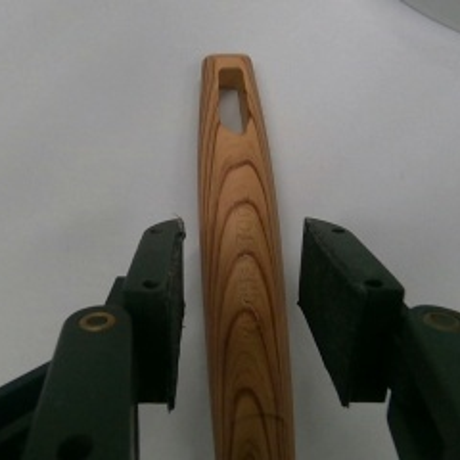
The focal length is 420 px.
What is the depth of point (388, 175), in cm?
12.7
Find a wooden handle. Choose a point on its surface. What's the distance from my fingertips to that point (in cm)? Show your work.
Where the fingertips would meet: pixel (237, 254), depth ≈ 11.2 cm
Wooden handle: pixel (240, 240), depth ≈ 9.6 cm
Forward = object depth − fingertip depth = 9.6 − 11.2 = -1.6 cm
Right of the fingertips ≈ -0.1 cm
Down from the fingertips ≈ -0.4 cm
Straight-line distance = √(forward² + right² + down²) = √((-1.6)² + (-0.1)² + (-0.4)²) = 1.7 cm
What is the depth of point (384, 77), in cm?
13.1
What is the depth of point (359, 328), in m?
0.071
